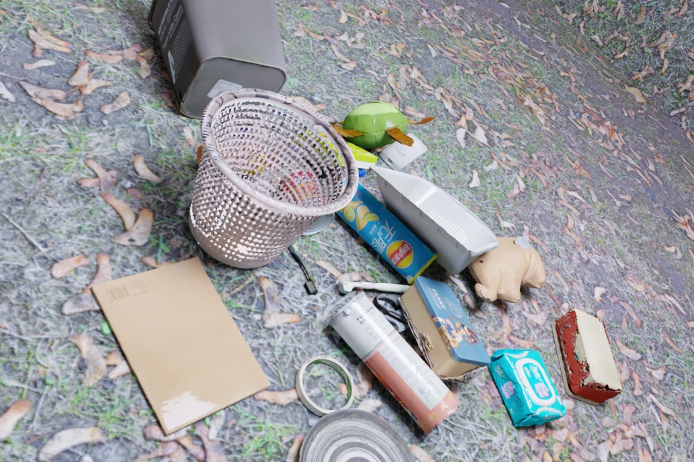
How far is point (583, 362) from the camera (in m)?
1.12
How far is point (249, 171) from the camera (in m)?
0.96
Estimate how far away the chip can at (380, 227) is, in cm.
107.3
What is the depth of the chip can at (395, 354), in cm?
90.0
